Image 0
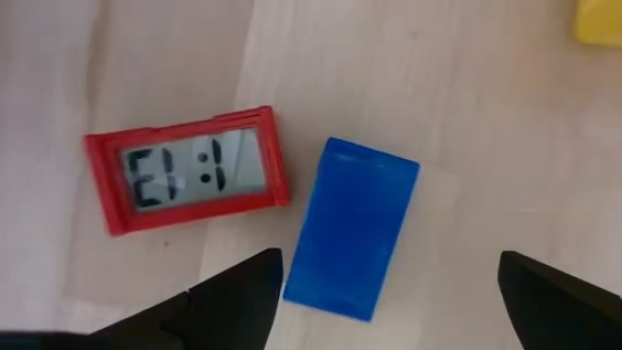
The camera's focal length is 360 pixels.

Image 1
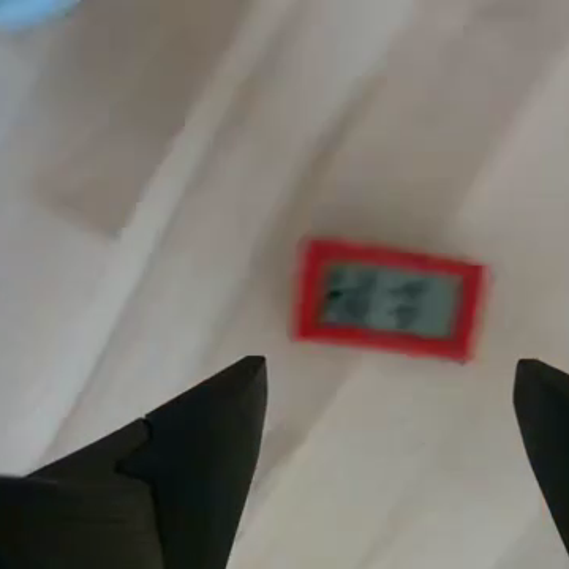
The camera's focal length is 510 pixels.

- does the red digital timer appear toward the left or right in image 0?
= left
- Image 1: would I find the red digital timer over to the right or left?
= right
